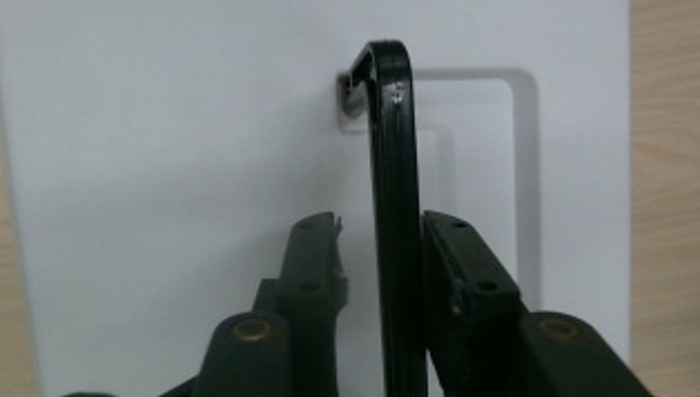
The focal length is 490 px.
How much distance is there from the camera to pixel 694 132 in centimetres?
33.9

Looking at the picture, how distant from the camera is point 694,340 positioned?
35.6 cm

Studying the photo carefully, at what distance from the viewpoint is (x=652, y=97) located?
328 millimetres

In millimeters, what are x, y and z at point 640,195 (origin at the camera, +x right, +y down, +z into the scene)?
(196, -2, 333)

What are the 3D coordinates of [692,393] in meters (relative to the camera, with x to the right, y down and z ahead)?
(0.255, 0.146, 0.360)

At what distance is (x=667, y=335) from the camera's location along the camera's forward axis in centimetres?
35.0

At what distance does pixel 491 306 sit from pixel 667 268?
1.099 feet

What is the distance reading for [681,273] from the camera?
0.347m

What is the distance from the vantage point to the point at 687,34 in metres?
0.331

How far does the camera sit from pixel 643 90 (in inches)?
12.84

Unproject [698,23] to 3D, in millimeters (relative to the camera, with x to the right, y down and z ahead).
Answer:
(230, -115, 332)

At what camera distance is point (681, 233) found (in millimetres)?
344

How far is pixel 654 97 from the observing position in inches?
12.94
